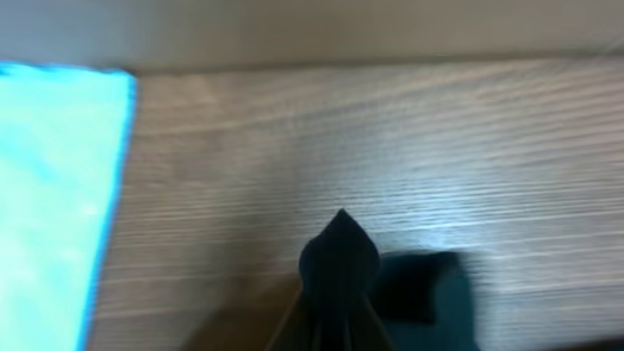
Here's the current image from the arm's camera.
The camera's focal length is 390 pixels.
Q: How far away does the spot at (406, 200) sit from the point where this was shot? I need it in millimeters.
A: about 259 mm
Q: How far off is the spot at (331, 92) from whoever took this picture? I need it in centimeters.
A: about 28.0 cm
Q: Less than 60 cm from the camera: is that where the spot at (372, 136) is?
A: yes
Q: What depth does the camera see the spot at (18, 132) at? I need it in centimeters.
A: about 26.6 cm
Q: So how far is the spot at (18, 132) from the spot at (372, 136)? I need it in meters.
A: about 0.238 m
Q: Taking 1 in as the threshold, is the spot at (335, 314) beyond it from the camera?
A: yes
